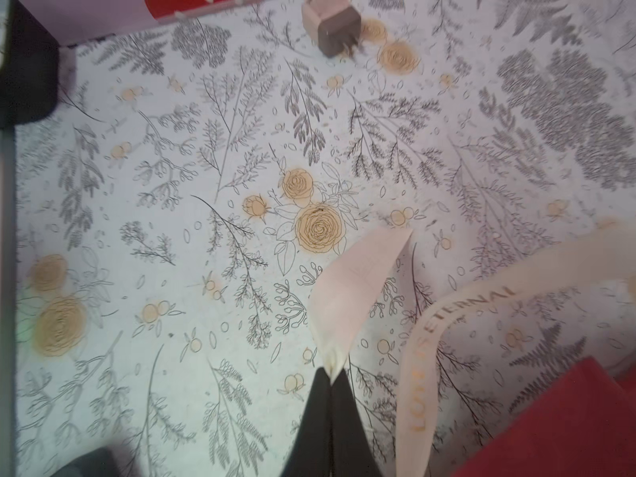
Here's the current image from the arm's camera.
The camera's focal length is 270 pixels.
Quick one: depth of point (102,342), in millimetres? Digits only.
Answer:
203
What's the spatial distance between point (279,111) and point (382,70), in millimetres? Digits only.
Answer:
107
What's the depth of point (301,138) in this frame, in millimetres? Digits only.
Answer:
238
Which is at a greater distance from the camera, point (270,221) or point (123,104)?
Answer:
point (123,104)
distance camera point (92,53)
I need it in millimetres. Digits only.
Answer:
272
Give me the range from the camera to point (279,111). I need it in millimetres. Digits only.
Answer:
246
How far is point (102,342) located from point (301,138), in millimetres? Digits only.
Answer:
211
